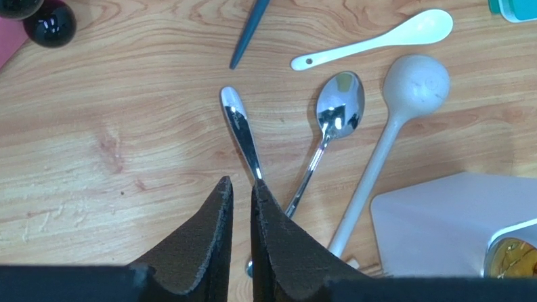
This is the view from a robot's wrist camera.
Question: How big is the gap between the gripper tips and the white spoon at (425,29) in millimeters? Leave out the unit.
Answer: 256

